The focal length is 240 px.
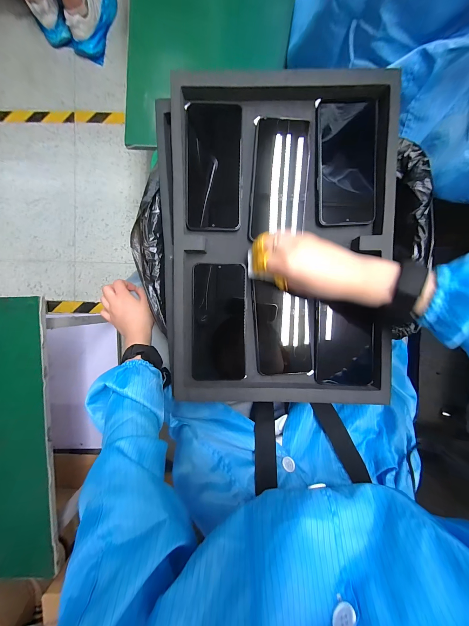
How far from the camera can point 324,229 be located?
1.137 feet

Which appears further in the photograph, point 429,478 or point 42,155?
point 42,155

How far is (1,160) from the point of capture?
0.955 metres

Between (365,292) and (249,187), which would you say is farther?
(249,187)

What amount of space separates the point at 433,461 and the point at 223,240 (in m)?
0.933

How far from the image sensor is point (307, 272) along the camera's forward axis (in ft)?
0.834

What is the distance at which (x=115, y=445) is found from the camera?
0.282 meters

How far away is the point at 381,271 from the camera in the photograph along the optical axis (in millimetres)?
244

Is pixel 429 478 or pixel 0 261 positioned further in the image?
pixel 0 261

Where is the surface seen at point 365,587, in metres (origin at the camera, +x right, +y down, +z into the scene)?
(0.104, 0.217, 0.191)

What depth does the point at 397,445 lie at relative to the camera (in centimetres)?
37.0

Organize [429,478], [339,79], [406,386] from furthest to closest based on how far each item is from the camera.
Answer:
[429,478]
[406,386]
[339,79]

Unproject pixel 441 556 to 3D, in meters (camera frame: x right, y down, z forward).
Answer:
(0.159, 0.187, 0.186)

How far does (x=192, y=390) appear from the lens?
32.3 cm

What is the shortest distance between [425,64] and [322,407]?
0.486 metres

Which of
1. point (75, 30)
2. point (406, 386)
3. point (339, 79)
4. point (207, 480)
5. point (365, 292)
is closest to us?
point (365, 292)

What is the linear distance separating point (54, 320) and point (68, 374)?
42.2cm

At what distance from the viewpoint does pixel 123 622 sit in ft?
0.600

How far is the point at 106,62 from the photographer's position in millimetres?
971

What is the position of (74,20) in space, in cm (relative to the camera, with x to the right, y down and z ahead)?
(-57.0, -103.9, 85.8)

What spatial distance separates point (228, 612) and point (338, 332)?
55.6cm

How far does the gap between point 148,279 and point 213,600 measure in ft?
1.176
